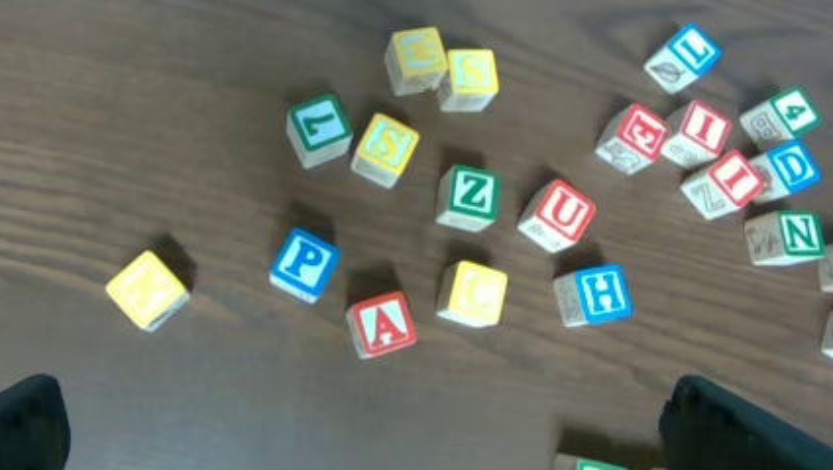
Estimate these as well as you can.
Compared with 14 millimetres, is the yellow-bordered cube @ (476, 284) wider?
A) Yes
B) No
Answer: A
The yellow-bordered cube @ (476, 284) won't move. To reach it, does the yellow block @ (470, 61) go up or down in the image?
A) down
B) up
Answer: A
